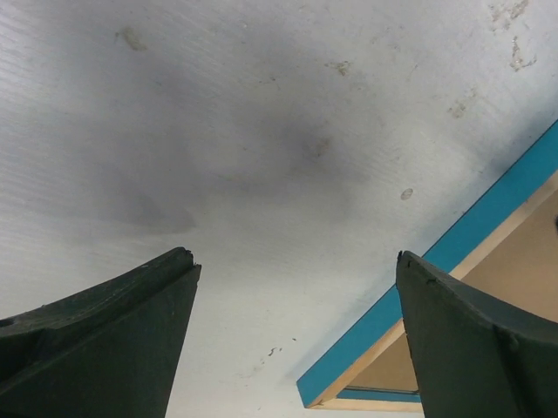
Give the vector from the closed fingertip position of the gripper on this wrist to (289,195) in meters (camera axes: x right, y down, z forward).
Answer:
(-0.001, -0.025, 0.020)

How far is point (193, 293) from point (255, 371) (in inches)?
4.97

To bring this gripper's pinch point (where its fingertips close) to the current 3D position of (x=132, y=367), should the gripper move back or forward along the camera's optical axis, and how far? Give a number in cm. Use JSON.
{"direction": "back", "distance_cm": 5.0}

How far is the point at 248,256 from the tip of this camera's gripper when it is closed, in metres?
0.04

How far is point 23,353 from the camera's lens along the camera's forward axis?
63 millimetres

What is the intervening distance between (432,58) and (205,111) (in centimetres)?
9.2

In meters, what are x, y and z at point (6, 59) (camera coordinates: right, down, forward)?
(-0.078, -0.043, 0.114)

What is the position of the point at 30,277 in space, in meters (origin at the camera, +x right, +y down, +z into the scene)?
(-0.101, 0.028, 0.160)

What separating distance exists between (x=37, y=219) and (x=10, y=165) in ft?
0.07

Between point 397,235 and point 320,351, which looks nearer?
point 397,235

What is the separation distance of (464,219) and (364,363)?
11.3 cm

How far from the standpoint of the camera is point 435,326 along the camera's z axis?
9.8 cm

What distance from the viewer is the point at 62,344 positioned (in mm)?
72

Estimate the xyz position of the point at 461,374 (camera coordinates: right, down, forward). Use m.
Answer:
(0.041, 0.037, 0.081)

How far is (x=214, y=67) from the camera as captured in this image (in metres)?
0.13

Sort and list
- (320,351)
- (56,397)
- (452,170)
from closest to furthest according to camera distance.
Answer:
1. (56,397)
2. (452,170)
3. (320,351)

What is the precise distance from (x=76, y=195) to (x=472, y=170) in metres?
0.18

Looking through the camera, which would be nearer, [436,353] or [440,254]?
[436,353]

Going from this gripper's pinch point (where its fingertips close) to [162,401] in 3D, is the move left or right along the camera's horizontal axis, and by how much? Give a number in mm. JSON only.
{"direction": "left", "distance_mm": 42}

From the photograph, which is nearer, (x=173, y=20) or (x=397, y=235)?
(x=173, y=20)

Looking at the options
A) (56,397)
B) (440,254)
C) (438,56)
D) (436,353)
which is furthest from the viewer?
(440,254)

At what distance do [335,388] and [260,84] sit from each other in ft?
0.69

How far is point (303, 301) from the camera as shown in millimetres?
217

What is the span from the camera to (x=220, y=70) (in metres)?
0.13

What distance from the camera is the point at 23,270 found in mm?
157

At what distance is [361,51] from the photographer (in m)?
0.14

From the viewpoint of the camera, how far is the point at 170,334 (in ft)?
0.41
